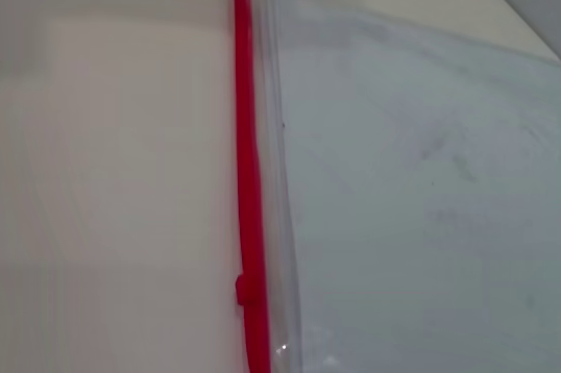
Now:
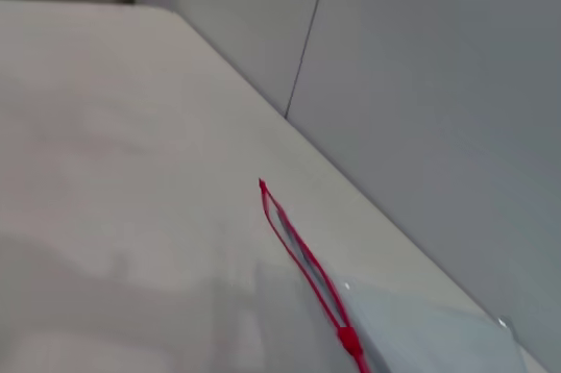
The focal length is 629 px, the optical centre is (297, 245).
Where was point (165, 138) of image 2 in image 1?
out of view
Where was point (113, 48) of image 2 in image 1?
out of view
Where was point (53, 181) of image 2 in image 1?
out of view
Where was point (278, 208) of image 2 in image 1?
out of view
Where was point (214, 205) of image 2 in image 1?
out of view
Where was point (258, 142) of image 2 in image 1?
out of view
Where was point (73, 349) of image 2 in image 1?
[121, 60]
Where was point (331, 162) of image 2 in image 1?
out of view
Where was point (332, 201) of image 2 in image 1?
out of view
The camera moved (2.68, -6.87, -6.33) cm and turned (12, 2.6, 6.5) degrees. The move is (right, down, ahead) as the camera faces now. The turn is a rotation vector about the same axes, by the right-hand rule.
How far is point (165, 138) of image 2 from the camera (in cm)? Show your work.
In image 1: out of view, so can't triangulate
Depth ≈ 54.3 cm
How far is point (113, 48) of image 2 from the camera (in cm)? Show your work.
In image 1: out of view, so can't triangulate
Depth ≈ 65.4 cm
